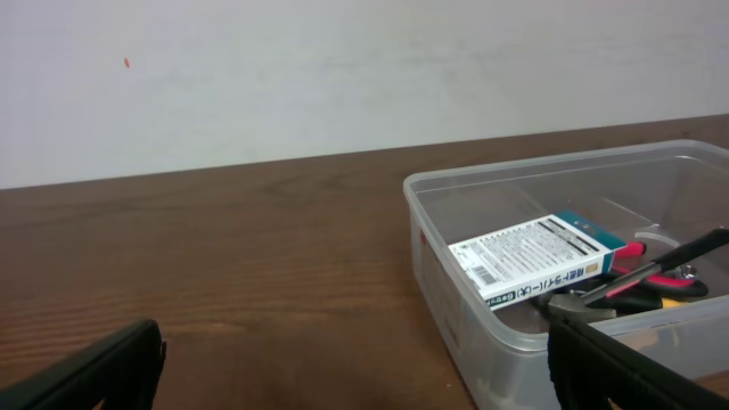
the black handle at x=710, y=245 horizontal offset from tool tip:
28.5 centimetres to the right
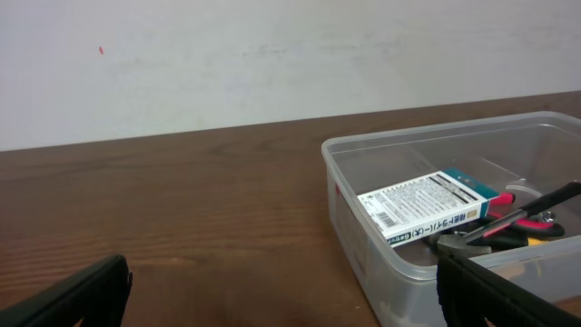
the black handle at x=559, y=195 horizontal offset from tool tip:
28.0 centimetres to the right
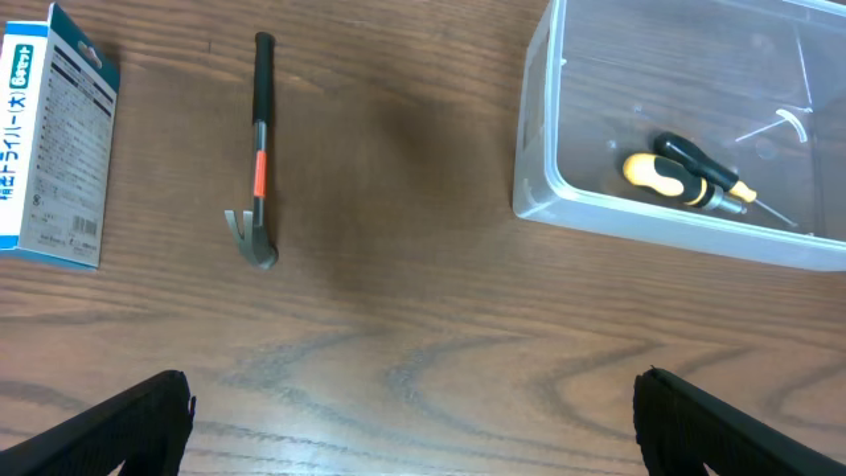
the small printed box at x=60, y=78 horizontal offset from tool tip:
21.8 centimetres to the left
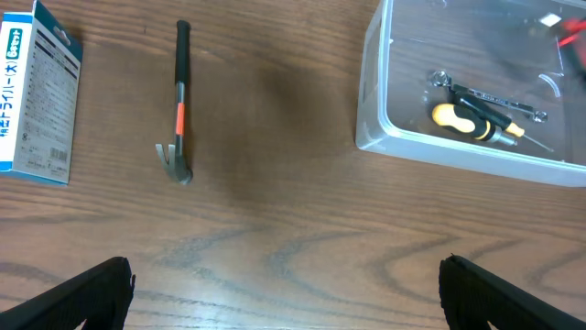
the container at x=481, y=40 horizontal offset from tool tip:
25.4 centimetres to the right
